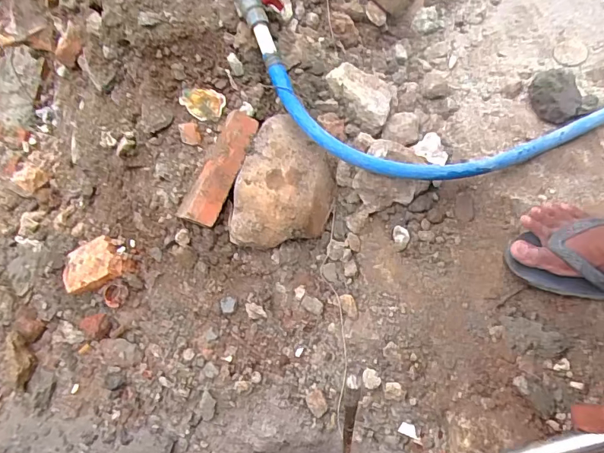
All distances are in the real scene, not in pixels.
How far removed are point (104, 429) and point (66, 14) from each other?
2.239 ft

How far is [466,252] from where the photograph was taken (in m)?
0.660

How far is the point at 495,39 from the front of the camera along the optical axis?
826mm

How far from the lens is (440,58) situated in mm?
813

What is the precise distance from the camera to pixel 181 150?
71.0 cm

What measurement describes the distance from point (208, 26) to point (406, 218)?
433 mm

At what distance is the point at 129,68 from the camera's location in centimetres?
70.5

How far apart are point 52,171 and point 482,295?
0.835m

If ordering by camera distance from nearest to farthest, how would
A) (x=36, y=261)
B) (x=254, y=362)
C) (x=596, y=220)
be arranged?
(x=596, y=220)
(x=254, y=362)
(x=36, y=261)

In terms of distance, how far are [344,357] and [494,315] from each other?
220mm

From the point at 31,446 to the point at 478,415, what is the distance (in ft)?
2.221

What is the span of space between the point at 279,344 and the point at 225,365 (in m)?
0.090

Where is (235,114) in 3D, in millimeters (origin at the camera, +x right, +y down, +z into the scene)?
(-102, -171, 666)

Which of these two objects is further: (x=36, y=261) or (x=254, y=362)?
(x=36, y=261)

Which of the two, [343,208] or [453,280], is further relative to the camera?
[343,208]

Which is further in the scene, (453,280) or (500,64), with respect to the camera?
(500,64)

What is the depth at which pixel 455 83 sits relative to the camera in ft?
2.601

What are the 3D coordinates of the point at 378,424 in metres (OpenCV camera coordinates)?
(0.113, 0.292, 0.645)

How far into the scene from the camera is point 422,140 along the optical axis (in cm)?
71.3

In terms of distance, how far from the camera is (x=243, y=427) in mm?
675

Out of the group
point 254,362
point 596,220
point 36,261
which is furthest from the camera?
point 36,261

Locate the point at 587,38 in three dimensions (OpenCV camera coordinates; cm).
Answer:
(51.1, -33.6, 78.2)

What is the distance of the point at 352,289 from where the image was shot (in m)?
0.683
